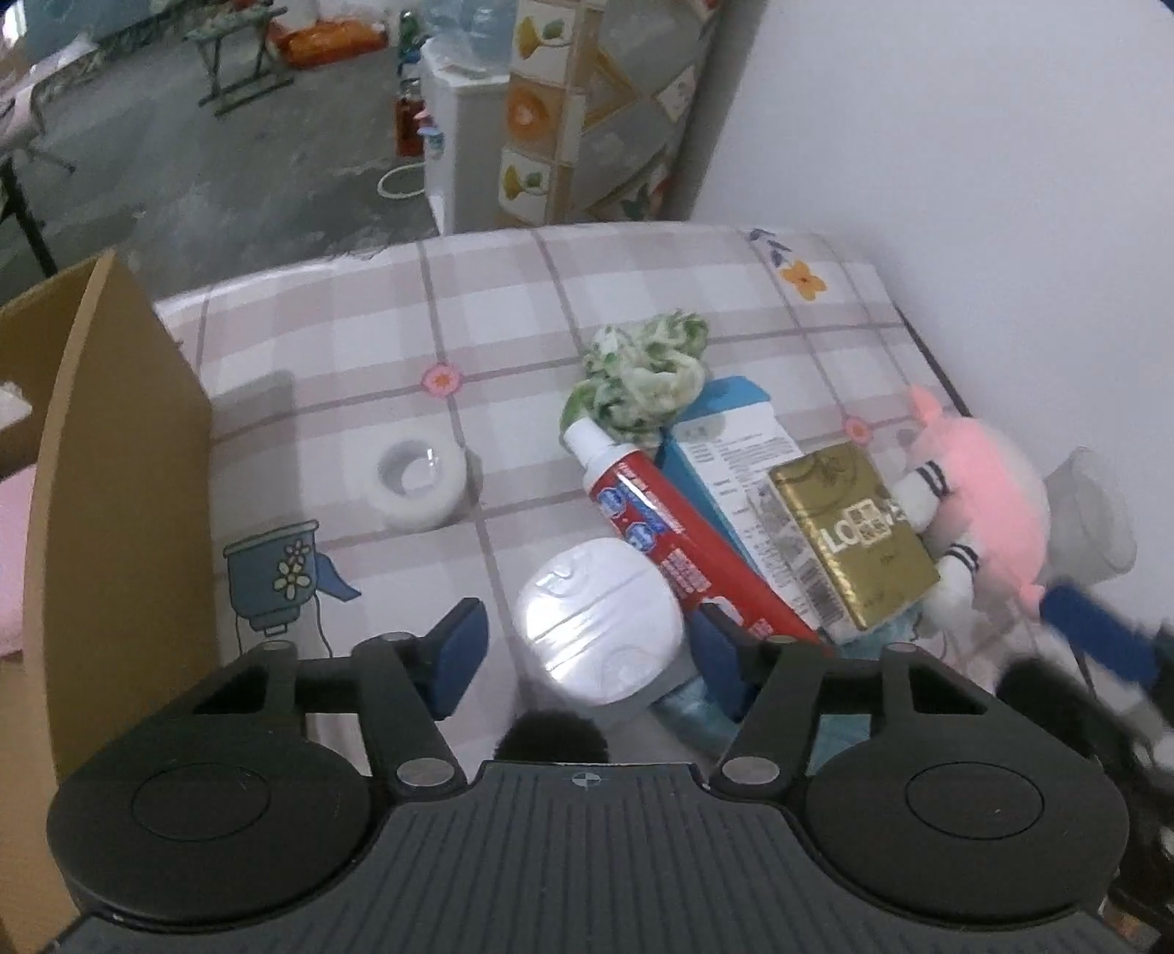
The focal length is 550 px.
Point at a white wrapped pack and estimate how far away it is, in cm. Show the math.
Location: (599, 621)
Opposite edges: (533, 666), (674, 593)
Apparent span = sqrt((674 - 533)^2 + (666 - 593)^2) = 159 px
Actual span: about 4.6 cm
Distance = focal length * actual span / apparent span = 550 * 4.6 / 159 = 15.9 cm
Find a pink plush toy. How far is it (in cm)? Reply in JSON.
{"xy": [984, 498], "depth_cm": 20.4}
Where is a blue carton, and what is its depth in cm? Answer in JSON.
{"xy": [727, 454], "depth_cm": 23.5}
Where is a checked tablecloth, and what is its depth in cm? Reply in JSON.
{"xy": [331, 351], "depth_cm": 26.1}
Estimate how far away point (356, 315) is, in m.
0.27
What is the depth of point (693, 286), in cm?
31.9
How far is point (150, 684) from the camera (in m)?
0.13
